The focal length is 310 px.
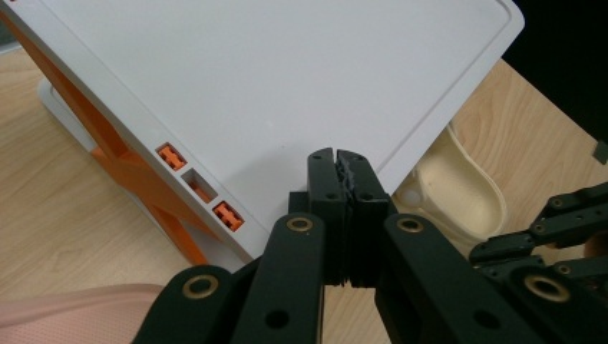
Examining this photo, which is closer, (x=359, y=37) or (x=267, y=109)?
(x=267, y=109)

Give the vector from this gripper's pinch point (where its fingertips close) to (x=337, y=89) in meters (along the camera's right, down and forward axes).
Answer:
(0.005, -0.038, 0.023)

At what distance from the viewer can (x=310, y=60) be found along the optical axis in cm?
13.6

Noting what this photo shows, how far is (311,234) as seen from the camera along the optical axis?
0.069m

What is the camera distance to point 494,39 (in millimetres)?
183

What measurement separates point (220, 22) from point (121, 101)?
54 millimetres

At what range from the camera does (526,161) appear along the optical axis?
41.1 centimetres

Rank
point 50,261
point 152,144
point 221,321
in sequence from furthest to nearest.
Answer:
point 50,261, point 152,144, point 221,321

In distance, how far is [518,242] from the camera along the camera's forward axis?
201mm

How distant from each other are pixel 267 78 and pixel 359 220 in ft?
0.245

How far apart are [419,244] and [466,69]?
0.136 meters

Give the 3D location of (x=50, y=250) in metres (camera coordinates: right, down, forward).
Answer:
(-0.183, 0.056, 0.223)

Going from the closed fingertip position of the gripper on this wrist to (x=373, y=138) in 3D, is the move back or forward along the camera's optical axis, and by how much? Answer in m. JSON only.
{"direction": "forward", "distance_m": 0.018}

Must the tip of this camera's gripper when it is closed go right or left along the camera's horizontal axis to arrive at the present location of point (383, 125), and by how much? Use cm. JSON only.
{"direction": "right", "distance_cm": 2.4}

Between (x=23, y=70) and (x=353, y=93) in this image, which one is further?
(x=23, y=70)

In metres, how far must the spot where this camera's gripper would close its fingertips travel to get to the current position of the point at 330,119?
0.028

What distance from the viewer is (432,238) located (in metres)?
0.068

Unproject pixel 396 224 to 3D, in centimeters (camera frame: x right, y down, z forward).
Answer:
(2.2, 1.2, 7.4)

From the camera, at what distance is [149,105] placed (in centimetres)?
10.7

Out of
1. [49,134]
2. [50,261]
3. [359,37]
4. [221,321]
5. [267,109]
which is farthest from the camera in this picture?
[49,134]

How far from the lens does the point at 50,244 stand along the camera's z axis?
22.5cm

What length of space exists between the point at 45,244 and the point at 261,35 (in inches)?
8.75

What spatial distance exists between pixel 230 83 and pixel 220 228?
0.057 meters

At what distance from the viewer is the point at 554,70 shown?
545 millimetres

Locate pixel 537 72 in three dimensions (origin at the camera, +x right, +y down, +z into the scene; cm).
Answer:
(42.9, -18.4, 56.9)

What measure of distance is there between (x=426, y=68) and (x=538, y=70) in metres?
0.567

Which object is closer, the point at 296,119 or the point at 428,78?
the point at 296,119
